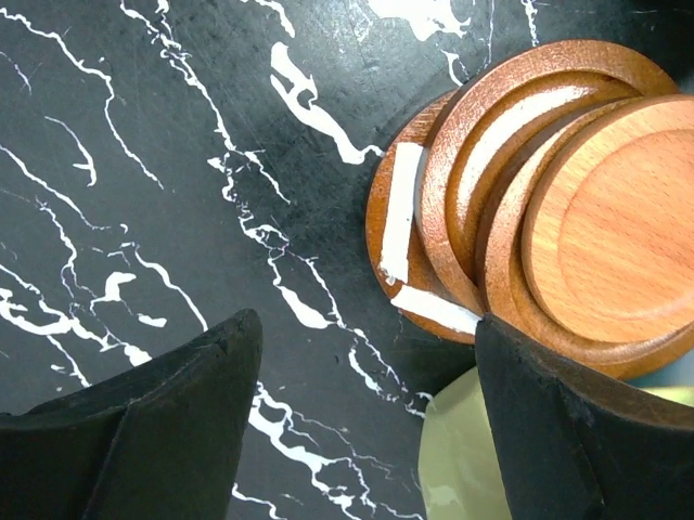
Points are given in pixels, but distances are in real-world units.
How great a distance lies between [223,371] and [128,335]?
0.365 feet

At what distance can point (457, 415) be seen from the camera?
179 millimetres

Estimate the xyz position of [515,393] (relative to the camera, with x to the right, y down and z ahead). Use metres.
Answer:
(0.039, 0.031, 0.105)

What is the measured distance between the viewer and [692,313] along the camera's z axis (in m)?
0.166

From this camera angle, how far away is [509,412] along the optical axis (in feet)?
0.364

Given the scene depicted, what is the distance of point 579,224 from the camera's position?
0.153 metres

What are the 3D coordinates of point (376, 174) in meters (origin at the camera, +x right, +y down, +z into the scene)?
(0.011, -0.032, 0.175)

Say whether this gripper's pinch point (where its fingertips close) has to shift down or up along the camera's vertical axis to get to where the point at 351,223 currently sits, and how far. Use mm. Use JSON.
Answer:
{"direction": "up", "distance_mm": 34}

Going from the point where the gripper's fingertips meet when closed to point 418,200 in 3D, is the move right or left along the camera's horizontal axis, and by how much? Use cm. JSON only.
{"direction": "right", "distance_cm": 2.0}

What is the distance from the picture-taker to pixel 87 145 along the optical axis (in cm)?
17.9

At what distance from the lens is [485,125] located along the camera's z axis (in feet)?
0.515

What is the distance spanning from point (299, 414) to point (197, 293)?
7.5 cm

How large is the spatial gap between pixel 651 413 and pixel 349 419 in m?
0.171

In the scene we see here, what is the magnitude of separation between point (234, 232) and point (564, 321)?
131 millimetres

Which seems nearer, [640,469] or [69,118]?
[640,469]

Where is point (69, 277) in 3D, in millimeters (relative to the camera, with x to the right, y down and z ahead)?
(-112, 7, 195)

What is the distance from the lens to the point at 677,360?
0.181m

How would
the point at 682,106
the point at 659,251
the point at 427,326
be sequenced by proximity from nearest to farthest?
the point at 682,106, the point at 659,251, the point at 427,326

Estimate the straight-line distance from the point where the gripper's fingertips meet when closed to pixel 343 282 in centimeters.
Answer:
5.3

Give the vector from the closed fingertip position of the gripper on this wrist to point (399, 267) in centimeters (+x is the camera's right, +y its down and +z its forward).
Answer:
(1.5, -1.6, 3.6)

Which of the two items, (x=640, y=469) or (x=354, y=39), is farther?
(x=354, y=39)

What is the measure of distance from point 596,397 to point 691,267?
0.388ft

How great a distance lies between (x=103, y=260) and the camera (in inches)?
7.62

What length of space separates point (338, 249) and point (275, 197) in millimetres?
33

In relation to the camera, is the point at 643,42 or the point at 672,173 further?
the point at 643,42

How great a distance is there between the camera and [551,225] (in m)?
0.151

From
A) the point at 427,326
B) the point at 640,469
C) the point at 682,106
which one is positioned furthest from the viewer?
the point at 427,326
